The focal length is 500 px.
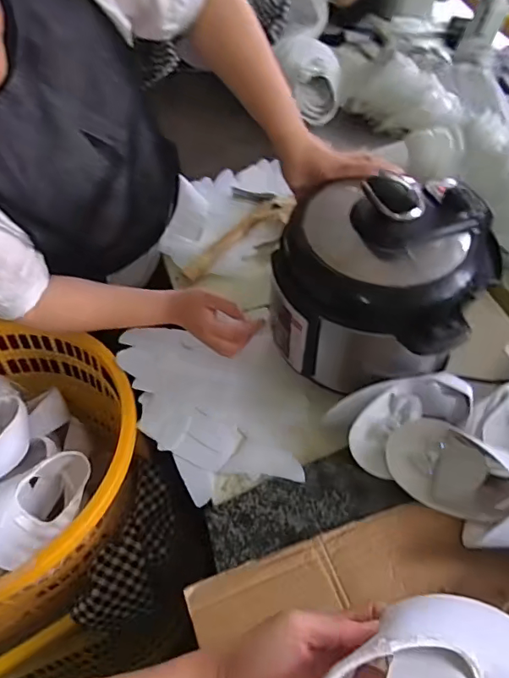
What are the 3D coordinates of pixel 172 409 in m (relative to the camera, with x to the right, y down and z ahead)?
(-0.120, 0.103, 0.719)

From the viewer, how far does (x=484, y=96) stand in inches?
39.41

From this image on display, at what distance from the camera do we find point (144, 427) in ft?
2.33

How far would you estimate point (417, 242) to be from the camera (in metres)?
0.60

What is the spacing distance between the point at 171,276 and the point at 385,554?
21.74 inches

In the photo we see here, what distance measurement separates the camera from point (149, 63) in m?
1.21

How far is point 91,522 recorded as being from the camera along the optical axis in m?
0.62

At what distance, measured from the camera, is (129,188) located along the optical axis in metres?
0.69

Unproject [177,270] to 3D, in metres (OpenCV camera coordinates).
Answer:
(-0.132, -0.118, 0.860)

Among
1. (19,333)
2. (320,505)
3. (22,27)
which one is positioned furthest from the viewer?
(19,333)

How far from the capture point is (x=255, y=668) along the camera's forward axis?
0.33m

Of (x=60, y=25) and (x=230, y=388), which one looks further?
(x=230, y=388)

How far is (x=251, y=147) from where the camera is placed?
1.11m

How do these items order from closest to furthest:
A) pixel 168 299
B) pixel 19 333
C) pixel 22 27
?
pixel 22 27
pixel 168 299
pixel 19 333

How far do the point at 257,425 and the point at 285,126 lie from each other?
1.322 ft

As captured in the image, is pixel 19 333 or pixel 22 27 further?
pixel 19 333

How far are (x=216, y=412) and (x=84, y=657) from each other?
0.61 m

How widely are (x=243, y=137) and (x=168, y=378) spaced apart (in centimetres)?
62.7

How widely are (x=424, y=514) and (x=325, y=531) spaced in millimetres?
122

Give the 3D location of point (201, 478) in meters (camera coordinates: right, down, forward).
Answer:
(-0.071, 0.187, 0.660)

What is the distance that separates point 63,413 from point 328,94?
823 millimetres

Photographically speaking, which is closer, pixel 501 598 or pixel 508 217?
pixel 501 598

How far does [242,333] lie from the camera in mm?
701
